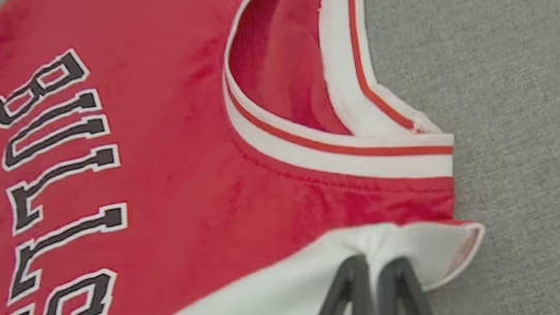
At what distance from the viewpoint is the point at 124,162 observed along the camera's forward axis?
24.6cm

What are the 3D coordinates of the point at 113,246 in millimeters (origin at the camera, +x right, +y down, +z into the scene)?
(-71, 39, 229)

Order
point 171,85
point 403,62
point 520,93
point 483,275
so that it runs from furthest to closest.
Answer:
1. point 171,85
2. point 403,62
3. point 520,93
4. point 483,275

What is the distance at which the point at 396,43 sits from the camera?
235 mm

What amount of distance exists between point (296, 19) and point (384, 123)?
0.241 feet

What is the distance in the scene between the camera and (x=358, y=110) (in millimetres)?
214

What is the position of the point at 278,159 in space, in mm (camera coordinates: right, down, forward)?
(0, 1, 211)

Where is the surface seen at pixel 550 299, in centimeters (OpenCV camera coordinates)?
(9.6, 5.0, 16.6)

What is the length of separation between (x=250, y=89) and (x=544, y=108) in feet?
0.411

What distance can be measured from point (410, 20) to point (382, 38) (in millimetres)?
16

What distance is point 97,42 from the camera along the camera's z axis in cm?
28.4

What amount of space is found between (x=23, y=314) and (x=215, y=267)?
0.093m

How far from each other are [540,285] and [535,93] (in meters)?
0.081

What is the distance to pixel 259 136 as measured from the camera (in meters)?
0.219

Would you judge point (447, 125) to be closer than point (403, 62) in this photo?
Yes

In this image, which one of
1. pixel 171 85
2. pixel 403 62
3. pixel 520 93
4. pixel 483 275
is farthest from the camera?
pixel 171 85

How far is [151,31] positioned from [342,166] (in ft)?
0.449

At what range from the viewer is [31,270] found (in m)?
0.240

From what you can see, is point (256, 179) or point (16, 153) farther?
point (16, 153)

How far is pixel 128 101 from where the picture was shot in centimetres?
26.0

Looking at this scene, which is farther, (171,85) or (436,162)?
(171,85)

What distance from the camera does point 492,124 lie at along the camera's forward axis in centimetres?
20.1

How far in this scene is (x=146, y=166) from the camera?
0.242 m
